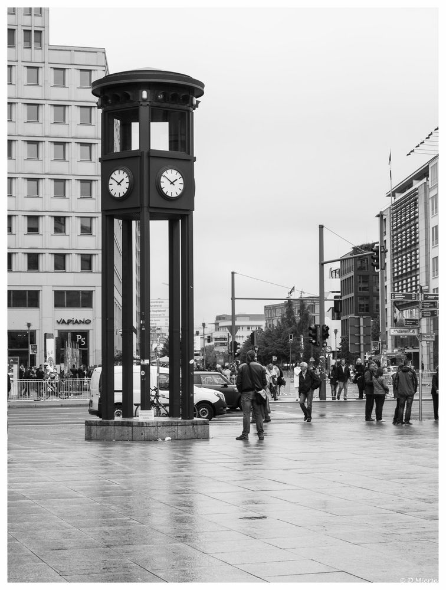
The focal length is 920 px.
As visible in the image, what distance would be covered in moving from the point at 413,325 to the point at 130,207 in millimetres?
11148

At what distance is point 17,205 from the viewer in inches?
3076

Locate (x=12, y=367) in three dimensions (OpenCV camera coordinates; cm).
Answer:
(-1162, 403, 5097)

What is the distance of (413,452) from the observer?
54.8 ft

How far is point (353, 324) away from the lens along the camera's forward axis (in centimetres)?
3725

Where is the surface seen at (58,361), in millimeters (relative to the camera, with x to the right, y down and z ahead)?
(-13964, 5641, 78375)

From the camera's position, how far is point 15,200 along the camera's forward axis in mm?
78000

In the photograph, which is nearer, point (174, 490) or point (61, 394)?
point (174, 490)

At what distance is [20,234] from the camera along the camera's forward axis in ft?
257

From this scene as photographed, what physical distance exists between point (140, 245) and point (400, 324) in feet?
68.0

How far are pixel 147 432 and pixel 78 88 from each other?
63.6 m

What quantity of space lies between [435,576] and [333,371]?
115 ft

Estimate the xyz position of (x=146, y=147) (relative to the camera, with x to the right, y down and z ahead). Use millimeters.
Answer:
(-1633, -3135, 19562)

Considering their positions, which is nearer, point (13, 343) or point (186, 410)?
point (186, 410)

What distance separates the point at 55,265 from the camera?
259 feet

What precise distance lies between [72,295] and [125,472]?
218 ft

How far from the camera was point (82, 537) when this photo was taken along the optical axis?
855cm

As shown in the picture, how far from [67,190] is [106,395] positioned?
199 feet

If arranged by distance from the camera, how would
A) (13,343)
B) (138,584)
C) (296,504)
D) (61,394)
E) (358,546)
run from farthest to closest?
(13,343), (61,394), (296,504), (358,546), (138,584)

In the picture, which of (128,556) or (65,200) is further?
(65,200)

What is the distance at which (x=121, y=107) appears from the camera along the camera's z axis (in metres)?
19.8

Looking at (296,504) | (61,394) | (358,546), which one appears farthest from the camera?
(61,394)

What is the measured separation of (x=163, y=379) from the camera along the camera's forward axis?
28375mm
